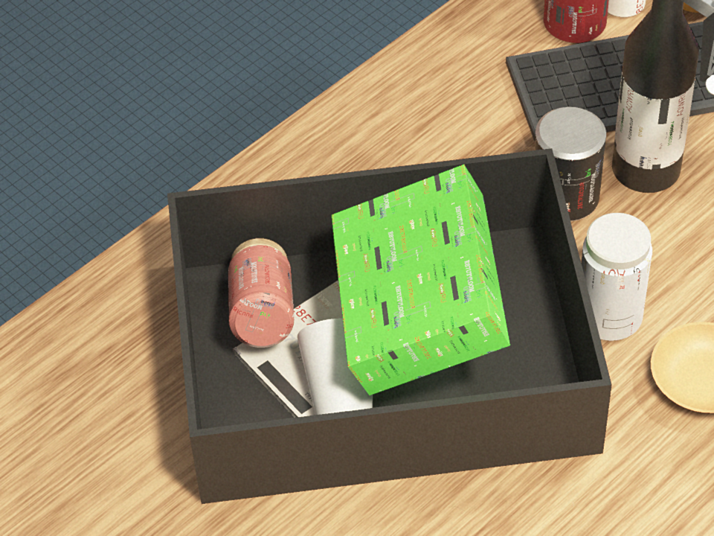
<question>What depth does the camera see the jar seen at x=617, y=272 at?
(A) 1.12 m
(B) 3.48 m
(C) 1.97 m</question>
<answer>(C)</answer>
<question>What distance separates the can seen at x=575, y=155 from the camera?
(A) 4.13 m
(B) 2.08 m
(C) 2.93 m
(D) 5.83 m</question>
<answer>(B)</answer>
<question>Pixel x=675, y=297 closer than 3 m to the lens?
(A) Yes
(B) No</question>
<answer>(A)</answer>
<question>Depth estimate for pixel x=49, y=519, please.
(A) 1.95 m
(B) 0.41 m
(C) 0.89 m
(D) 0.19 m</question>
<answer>(A)</answer>
